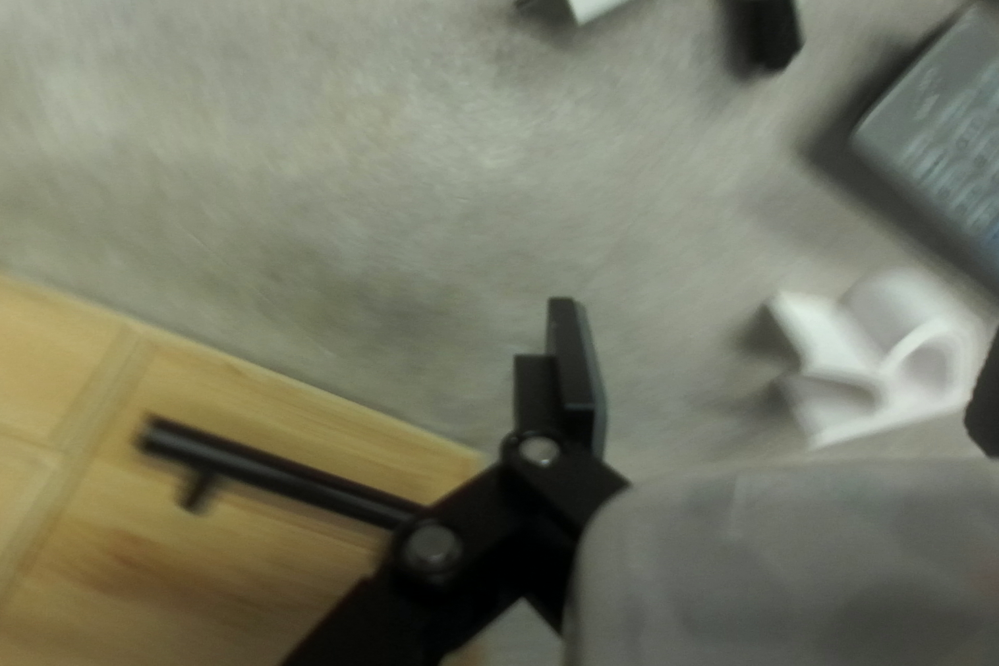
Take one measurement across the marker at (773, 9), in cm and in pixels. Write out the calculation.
True span ≈ 1.6 cm
Edges: (744, 14), (795, 7)
Span in the image = √((795 − 744)² + (14 − 7)²) = 51 px
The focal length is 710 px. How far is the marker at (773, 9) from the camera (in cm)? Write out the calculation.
Distance from the camera = focal length × true span ÷ span in the image = 710 × 1.6 ÷ 51 = 22.3 cm
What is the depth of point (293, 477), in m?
0.24
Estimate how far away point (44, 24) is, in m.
0.23
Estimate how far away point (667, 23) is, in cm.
24.3
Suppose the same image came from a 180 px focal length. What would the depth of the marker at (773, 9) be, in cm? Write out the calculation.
Distance from the camera = focal length × true span ÷ span in the image = 180 × 1.6 ÷ 51 = 5.6 cm
